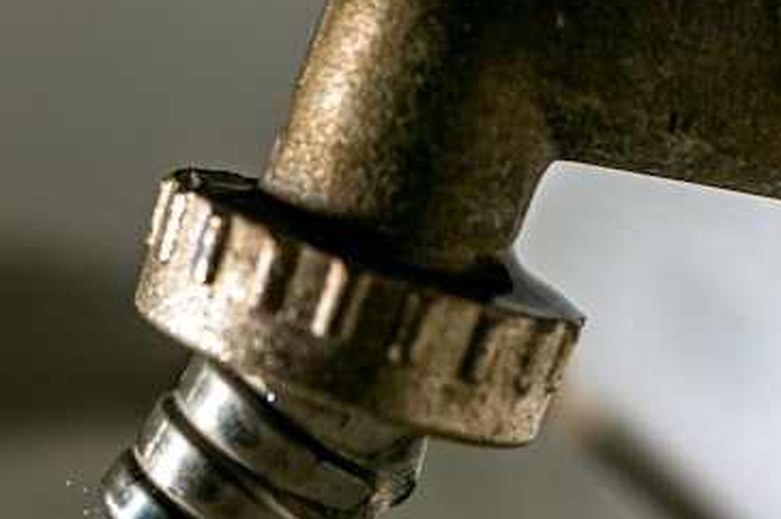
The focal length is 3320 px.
* **the metal nut on faucet measured length:** 35 millimetres
* **the metal nut on faucet depth (from camera):** 269 millimetres
